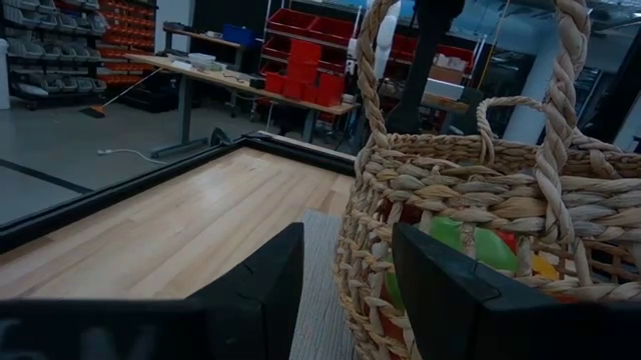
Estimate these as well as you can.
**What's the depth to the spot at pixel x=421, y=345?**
Close to 84mm.

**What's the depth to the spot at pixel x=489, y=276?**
Close to 68mm.

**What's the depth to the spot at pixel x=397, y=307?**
Close to 196mm.

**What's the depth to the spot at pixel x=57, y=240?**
Close to 357mm.

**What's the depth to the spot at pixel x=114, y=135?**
Close to 3061mm.

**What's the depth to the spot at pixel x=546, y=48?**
Close to 4341mm.

